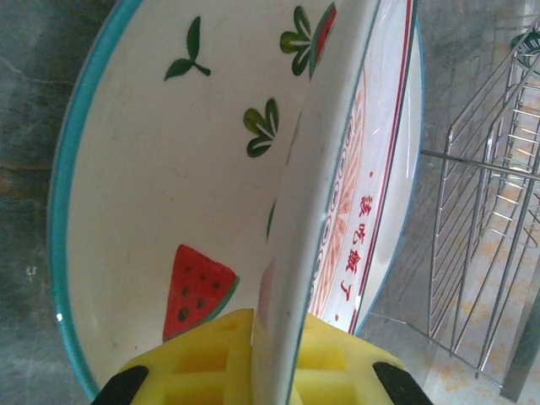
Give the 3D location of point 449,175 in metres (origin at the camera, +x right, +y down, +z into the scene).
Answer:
(0.196, -0.029, 0.353)

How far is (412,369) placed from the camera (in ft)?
1.619

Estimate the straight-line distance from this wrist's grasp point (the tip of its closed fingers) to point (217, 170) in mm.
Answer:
50

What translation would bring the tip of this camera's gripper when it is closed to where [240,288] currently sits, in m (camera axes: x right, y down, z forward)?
(-0.011, -0.002, 0.034)

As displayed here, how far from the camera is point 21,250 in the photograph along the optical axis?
0.256 ft

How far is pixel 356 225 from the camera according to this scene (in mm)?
175

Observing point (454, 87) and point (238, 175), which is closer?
point (238, 175)

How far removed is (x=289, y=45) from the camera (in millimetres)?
116

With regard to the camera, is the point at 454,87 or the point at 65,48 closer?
the point at 65,48

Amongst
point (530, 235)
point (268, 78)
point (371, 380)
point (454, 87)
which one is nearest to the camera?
point (371, 380)

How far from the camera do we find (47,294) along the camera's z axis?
0.278 feet

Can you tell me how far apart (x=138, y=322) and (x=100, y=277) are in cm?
2.3

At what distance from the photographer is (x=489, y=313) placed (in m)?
0.693

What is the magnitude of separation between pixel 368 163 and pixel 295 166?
11.5 centimetres

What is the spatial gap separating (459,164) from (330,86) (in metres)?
0.402

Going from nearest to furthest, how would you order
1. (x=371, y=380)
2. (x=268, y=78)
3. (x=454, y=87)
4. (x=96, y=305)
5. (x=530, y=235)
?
(x=371, y=380) < (x=96, y=305) < (x=268, y=78) < (x=454, y=87) < (x=530, y=235)

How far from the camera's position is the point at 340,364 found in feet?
0.219

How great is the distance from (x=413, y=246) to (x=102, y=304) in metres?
0.312

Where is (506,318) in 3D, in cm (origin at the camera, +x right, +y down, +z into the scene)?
(49.5, 23.7, 67.5)

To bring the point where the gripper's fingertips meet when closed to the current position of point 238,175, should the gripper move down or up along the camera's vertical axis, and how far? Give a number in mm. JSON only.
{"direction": "up", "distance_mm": 44}

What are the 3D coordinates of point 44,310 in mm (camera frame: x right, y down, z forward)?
(-58, 28, 85)

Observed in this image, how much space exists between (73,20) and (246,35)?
47 millimetres

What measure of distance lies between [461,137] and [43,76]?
408 millimetres

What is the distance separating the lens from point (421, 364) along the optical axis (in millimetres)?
552

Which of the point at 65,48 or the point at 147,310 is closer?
the point at 65,48

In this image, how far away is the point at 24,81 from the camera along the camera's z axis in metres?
0.071

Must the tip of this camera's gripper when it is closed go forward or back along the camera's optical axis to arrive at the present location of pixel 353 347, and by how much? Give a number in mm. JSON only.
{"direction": "back", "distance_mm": 25}
